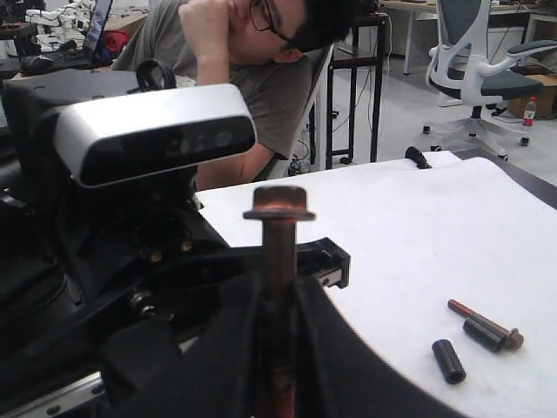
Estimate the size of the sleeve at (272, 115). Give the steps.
Physical size ~ 15.5 cm
Edges: (264, 145), (288, 64)
Apparent size = sqrt((288 - 264)**2 + (145 - 64)**2) = 84 px
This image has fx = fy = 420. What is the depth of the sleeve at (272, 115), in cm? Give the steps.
Depth = focal length * physical size / apparent size = 420 * 15.5 / 84 = 77.5 cm
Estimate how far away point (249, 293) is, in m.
0.102
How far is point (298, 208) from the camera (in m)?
0.103
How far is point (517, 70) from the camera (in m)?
3.137
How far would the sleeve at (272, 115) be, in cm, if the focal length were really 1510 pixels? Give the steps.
Depth = focal length * physical size / apparent size = 1510 * 15.5 / 84 = 278.6 cm
